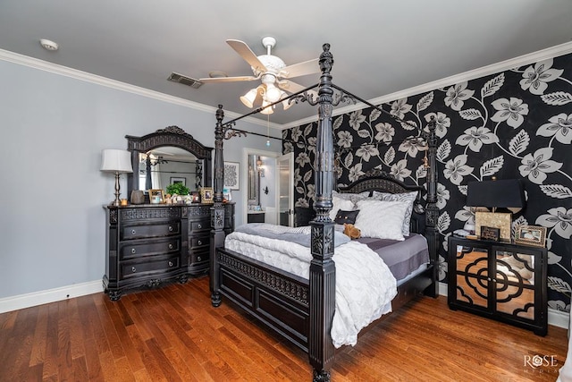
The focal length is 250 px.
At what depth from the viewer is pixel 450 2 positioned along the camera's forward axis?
1.88m

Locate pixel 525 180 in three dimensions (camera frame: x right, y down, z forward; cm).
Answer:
(255, -11, 266)

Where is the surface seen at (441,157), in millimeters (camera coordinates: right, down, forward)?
(2026, -432, 3260)

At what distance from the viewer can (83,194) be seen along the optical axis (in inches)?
125

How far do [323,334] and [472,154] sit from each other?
2.77 meters

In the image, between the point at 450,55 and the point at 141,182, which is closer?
the point at 450,55

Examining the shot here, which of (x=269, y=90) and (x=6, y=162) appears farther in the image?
(x=6, y=162)

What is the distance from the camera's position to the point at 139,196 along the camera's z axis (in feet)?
11.0

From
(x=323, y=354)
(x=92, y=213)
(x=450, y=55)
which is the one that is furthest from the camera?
(x=92, y=213)

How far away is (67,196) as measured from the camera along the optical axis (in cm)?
306

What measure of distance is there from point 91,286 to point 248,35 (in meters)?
3.52

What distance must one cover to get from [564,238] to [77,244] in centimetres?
540

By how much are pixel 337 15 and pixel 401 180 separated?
2.39 meters

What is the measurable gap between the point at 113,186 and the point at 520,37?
482 cm

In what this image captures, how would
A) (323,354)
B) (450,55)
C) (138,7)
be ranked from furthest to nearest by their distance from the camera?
(450,55) → (138,7) → (323,354)

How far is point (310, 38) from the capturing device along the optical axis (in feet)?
7.61

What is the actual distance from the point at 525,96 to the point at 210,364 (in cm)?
399

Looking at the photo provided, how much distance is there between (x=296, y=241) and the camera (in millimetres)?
2150

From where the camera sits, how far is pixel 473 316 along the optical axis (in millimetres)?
2645

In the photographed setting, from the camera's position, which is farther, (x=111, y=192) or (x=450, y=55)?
(x=111, y=192)

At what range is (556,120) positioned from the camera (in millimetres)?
2502

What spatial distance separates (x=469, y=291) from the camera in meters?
2.68

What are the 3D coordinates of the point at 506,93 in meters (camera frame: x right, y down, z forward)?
(2.46, -1.09, 2.79)
